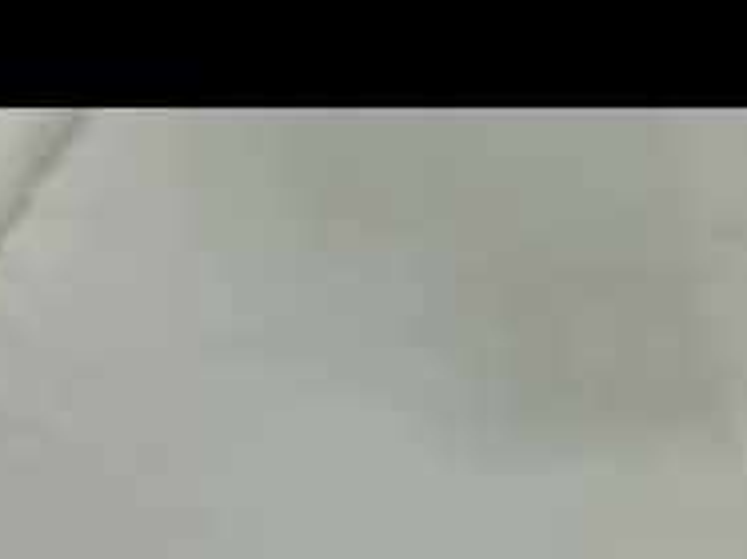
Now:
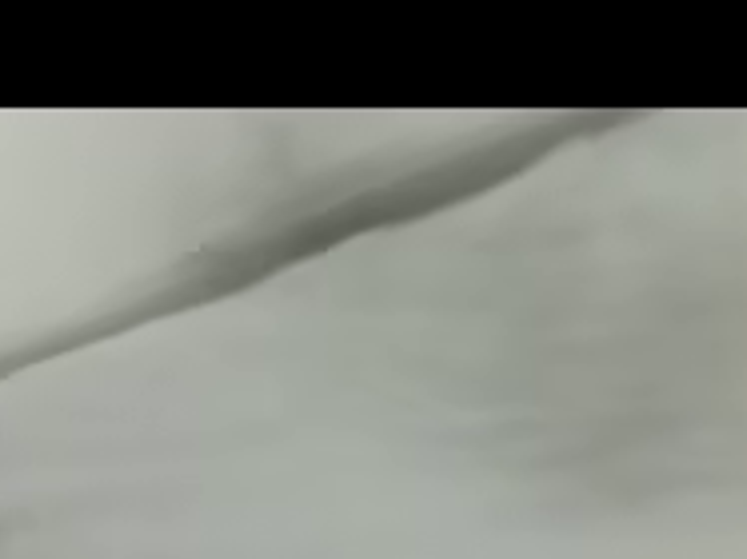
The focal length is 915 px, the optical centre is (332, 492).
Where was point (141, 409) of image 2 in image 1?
[175, 490]
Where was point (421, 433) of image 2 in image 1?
[417, 514]
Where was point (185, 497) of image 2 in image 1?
out of view
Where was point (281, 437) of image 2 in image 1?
[298, 516]
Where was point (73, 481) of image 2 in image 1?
[116, 553]
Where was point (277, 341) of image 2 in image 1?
[292, 434]
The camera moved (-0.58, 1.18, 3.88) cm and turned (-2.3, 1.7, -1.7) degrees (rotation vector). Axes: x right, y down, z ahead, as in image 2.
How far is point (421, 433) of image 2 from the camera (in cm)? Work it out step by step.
Same point in image 1: (417, 514)
Lens distortion: small
Without the rotation = (417, 514) rotated by (2.3, -1.7, 1.7) degrees = (390, 479)
Shift in y = 479 - 433 = 46 px
Pixels from centre = 479 - 492 = -13 px
Depth = (focal length · move down - pixels from centre · move ahead) / shift = (915 · 1.18 - (-13) · 3.88) / 46 = (1079.7 - (-50.44)) / 46 = 1130.14 / 46 = 24.6 cm
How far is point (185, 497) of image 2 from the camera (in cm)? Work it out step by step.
Same point in image 1: out of view, so can't triangulate
Depth ≈ 30.6 cm
